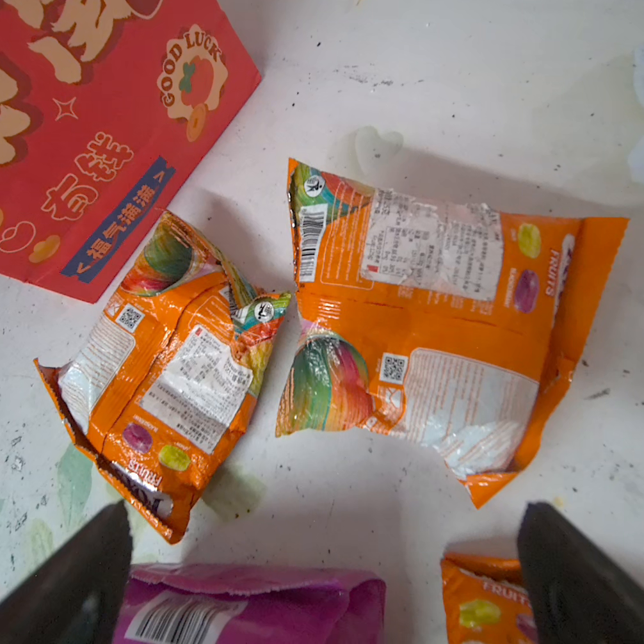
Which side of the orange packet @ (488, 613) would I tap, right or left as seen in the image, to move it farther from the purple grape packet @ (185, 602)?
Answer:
Left.
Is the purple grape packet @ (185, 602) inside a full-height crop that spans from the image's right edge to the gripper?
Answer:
No.
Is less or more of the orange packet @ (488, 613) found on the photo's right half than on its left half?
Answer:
More.
